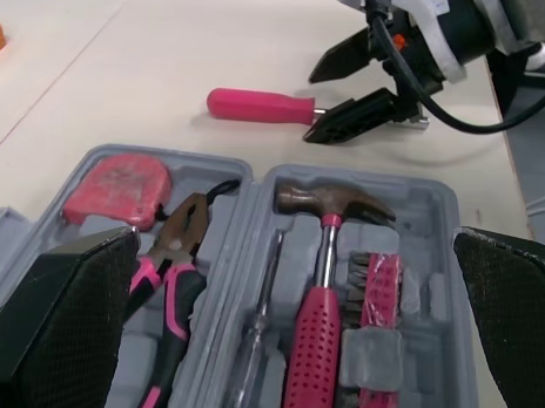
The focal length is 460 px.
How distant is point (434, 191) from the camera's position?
28.3 centimetres

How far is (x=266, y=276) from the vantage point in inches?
9.74

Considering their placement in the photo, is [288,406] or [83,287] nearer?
[83,287]

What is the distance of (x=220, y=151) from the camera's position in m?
0.34

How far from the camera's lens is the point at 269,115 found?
359mm

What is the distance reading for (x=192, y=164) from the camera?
305 mm

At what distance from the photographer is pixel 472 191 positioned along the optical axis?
311 millimetres

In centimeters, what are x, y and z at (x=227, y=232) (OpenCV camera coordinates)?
(-2.6, 1.6, 26.3)

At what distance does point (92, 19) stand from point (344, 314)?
0.43 m

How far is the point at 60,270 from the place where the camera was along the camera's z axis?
0.07 meters

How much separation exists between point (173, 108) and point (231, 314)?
21.1 cm

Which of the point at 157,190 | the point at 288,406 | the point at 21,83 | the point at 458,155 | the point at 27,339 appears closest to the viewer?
the point at 27,339

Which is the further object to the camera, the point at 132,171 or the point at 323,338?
the point at 132,171

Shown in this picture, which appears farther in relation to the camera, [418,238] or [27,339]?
[418,238]

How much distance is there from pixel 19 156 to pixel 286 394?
0.26 m

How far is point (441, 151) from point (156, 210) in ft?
0.67

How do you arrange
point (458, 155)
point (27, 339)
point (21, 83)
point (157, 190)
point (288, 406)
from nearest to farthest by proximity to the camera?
point (27, 339), point (288, 406), point (157, 190), point (458, 155), point (21, 83)

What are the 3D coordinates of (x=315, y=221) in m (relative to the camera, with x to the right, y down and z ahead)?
(0.025, 0.010, 0.271)

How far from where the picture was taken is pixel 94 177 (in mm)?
291

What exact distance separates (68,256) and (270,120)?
11.78 inches

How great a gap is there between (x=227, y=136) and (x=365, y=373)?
208 mm

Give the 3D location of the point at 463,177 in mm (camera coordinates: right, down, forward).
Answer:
(130, -18, 320)

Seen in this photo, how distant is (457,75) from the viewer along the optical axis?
0.30 metres
